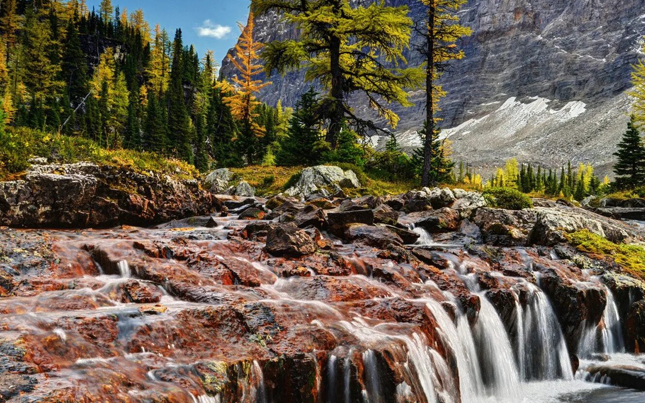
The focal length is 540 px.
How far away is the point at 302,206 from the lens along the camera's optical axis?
1536 cm

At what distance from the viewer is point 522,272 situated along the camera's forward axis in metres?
10.8

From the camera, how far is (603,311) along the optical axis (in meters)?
10.4

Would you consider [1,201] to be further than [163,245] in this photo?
Yes

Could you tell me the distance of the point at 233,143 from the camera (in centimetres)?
5187

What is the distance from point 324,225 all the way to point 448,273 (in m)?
3.49

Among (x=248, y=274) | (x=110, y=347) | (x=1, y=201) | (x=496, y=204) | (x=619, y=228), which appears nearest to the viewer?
(x=110, y=347)

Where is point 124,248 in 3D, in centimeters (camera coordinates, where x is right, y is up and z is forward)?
(-325, -77, 1017)

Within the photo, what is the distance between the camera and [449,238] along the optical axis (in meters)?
14.1

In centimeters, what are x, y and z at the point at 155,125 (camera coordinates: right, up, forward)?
(-1846, 884, 6648)

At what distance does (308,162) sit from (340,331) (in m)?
20.8

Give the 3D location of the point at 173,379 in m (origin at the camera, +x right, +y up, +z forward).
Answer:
(-1.46, -1.80, 6.07)

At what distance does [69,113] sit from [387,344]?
75856 mm

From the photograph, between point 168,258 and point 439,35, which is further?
point 439,35

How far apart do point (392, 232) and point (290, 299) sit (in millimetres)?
5065

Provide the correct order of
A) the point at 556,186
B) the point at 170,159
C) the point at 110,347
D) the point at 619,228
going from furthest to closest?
the point at 556,186 > the point at 170,159 > the point at 619,228 > the point at 110,347

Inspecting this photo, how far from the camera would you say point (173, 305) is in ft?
25.9

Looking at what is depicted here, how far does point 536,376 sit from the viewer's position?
9.45m

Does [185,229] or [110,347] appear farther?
[185,229]

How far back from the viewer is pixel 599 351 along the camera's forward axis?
10.2 metres

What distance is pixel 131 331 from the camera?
700cm

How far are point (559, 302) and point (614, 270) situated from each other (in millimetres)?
2519

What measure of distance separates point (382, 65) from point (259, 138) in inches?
1233
